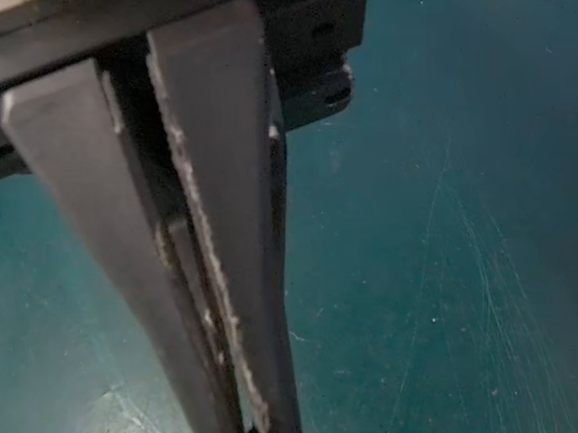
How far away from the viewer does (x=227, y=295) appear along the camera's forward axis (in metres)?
0.098

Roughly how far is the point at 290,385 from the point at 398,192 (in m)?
0.295

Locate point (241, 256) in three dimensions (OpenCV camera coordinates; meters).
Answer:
(-0.008, 0.006, 0.098)

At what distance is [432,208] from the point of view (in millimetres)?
369

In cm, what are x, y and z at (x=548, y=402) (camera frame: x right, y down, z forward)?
(12.4, 8.2, 28.5)

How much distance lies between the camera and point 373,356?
0.324m

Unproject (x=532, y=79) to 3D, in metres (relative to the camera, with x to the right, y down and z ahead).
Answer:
(0.173, -0.093, 0.406)

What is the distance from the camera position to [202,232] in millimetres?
98

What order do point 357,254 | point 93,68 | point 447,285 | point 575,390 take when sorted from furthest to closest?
point 357,254 > point 447,285 > point 575,390 > point 93,68

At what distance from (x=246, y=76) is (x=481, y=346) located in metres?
0.253

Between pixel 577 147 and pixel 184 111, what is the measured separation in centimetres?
33.3

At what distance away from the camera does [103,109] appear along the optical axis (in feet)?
0.319

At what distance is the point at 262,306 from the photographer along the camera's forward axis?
0.323 feet

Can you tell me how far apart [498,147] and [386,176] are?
0.075 metres

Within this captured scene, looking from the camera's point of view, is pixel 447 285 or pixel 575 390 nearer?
pixel 575 390

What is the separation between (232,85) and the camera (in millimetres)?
98

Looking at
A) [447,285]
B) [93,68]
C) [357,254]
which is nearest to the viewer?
[93,68]

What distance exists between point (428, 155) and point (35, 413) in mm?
306

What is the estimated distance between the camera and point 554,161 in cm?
36.2

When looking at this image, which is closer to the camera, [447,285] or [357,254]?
[447,285]

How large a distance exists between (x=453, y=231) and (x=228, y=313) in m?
0.279

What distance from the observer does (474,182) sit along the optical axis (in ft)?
1.219
